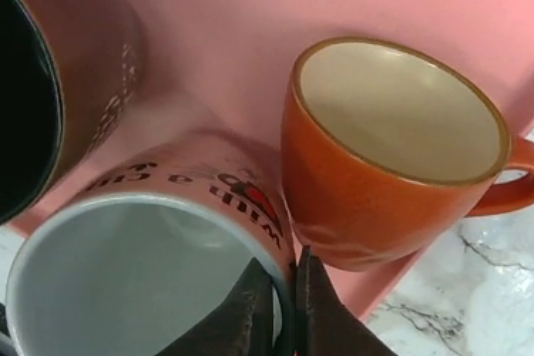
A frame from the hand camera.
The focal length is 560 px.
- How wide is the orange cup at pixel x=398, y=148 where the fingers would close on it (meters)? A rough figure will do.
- 0.07 meters
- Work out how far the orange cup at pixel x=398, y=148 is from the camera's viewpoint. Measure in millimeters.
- 151 millimeters
